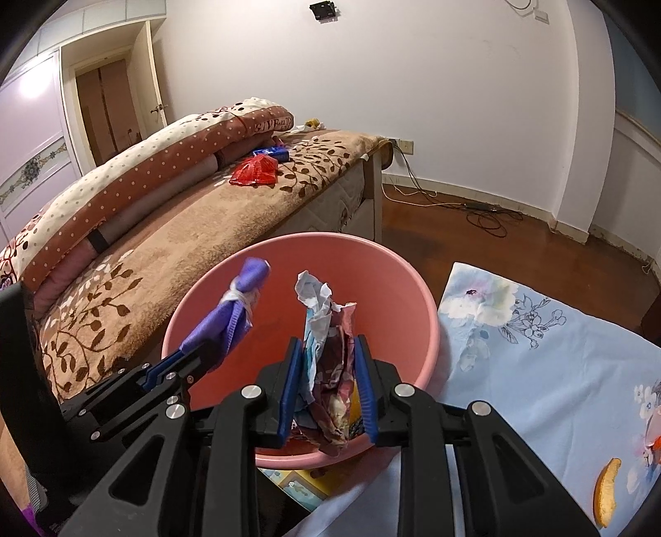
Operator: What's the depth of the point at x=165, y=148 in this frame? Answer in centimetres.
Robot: 38.4 centimetres.
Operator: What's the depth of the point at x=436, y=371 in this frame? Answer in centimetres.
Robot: 16.6 centimetres.
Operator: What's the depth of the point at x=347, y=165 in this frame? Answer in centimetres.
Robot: 58.9 centimetres.
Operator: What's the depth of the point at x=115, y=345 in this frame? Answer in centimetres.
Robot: 20.8 centimetres.
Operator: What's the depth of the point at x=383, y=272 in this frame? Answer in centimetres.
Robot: 23.1 centimetres.
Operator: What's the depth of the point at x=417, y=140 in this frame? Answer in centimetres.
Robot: 130.7 centimetres.
